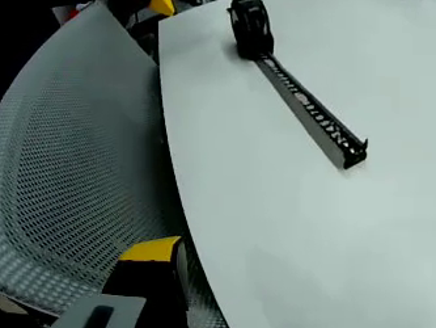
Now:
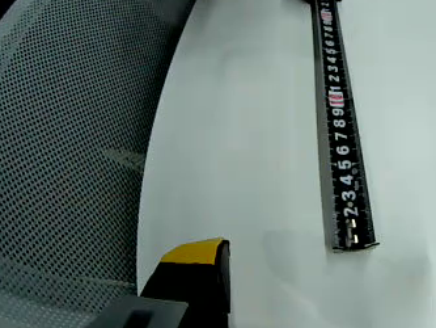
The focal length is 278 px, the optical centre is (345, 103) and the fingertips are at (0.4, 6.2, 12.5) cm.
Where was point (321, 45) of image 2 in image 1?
[281, 83]
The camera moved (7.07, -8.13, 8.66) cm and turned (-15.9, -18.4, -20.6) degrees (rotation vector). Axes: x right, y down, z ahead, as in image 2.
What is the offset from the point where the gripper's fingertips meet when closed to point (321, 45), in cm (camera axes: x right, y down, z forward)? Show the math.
Match in image 1: (281, 83)
Lens distortion: small
Corrected for the turn = (281, 83) rotated by (15.9, 18.4, 20.6) degrees = (395, -3)
Shift in x = 395 - 321 = 74 px
Pixels from centre = 395 - 345 = 50 px
Depth = (focal length * move right - pixels from centre * move ahead) / shift = (278 * 7.07 - 50 * 8.66) / 74 = (1965.46 - 433) / 74 = 1532.46 / 74 = 20.7 cm
Right of the camera = (x - centre x) * depth / focal length = (321 - 345) * 20.7 / 278 = -1.8 cm
Down from the camera = (y - centre y) * depth / focal length = (45 - 103) * 20.7 / 278 = -4.3 cm
Offset = (right, down, depth) - fingertips = (-1.8, -4.3, 20.7) - (0.4, 6.2, 12.5) = (-2.2, -10.5, 8.2) cm
Would the fingertips close on that exact spot? no
